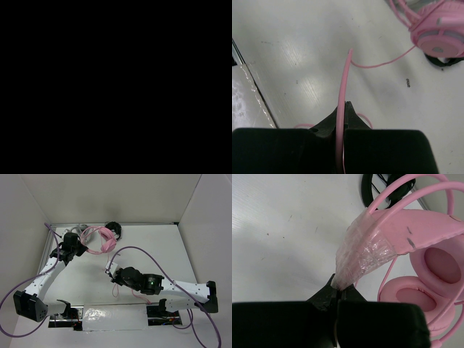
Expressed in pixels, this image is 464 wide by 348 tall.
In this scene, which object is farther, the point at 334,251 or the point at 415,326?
the point at 334,251

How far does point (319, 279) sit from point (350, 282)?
283 millimetres

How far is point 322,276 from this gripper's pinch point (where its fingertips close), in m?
0.23

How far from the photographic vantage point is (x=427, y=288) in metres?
0.21

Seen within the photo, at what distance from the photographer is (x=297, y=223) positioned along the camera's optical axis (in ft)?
1.04

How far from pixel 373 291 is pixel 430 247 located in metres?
0.35

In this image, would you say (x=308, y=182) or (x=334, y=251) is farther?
(x=334, y=251)

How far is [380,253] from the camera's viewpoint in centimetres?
9.4

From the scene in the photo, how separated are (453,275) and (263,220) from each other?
330 mm

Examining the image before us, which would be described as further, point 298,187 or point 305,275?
point 305,275

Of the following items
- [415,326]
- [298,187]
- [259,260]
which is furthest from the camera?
[298,187]

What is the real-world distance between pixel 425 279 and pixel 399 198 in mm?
325

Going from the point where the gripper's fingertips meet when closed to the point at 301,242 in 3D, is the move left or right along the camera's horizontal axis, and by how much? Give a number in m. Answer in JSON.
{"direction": "left", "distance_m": 0.101}

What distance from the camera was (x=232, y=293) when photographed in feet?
0.87

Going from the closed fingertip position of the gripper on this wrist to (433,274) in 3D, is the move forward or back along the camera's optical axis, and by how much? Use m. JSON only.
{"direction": "forward", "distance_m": 0.054}

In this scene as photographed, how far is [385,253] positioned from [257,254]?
0.28m

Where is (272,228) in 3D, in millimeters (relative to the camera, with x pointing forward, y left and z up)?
(288, 154, 70)

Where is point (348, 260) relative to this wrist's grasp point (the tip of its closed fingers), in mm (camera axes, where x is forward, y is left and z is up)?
(-51, -6, 18)

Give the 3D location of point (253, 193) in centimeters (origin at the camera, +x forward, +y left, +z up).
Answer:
(26.1, 17.5, 12.7)

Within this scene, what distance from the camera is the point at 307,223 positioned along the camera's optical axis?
1.083ft

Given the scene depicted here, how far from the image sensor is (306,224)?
32.8cm

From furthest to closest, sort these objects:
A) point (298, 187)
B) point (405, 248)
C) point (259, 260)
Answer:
point (298, 187) → point (259, 260) → point (405, 248)

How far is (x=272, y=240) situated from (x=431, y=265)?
0.29 metres

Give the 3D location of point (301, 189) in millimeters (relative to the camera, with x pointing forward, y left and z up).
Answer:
(310, 101, 160)

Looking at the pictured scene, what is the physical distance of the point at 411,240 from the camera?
0.10 metres

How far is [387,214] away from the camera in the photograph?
10.0cm

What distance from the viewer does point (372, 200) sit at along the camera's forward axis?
387mm
